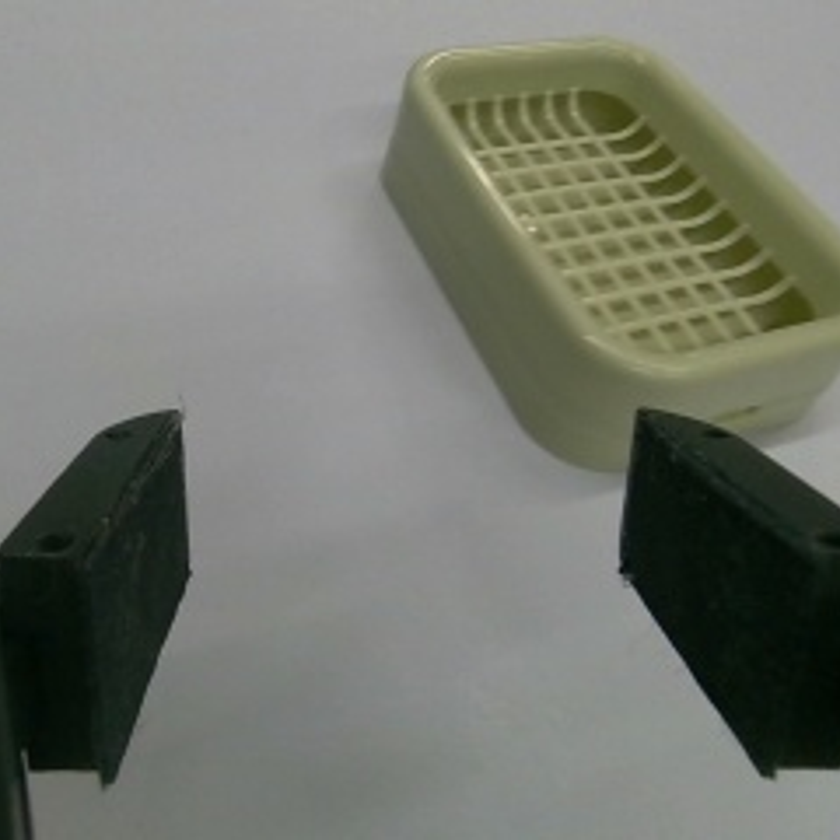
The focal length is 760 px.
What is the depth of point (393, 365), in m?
0.186
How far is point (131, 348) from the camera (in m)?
0.181
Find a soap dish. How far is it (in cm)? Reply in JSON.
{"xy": [638, 246], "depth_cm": 19.9}
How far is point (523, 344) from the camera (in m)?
0.173
